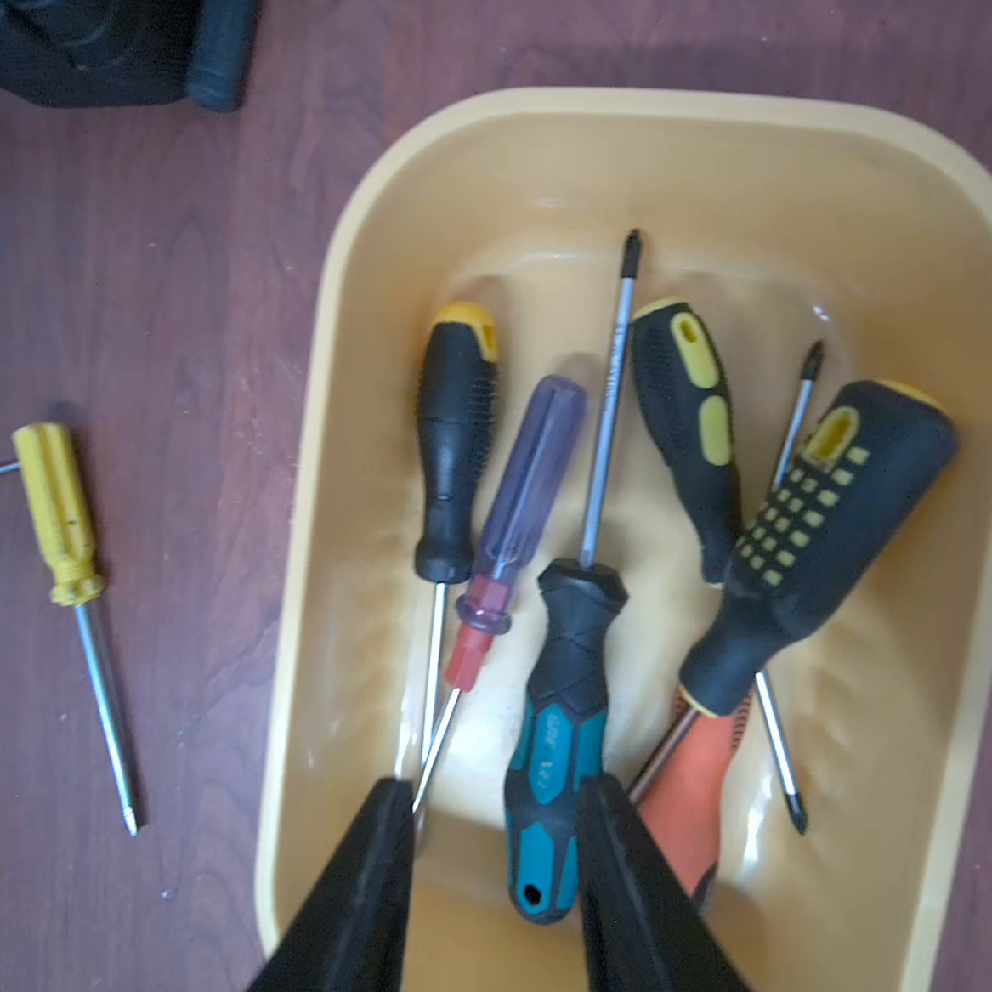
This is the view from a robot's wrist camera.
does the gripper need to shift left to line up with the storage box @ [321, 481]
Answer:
yes
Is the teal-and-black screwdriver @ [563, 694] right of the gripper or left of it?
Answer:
right
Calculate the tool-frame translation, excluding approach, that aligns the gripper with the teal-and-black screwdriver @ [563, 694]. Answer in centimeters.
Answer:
right by 1.9 centimeters, then down by 4.4 centimeters
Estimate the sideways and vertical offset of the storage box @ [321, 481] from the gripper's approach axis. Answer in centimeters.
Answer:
left by 4.8 centimeters, then up by 2.2 centimeters
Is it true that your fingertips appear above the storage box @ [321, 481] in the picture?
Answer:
no
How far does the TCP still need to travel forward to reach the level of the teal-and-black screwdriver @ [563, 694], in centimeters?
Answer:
around 6.8 centimeters
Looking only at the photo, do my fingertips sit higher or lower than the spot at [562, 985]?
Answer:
higher
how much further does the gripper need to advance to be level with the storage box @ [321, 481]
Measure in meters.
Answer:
around 0.072 meters
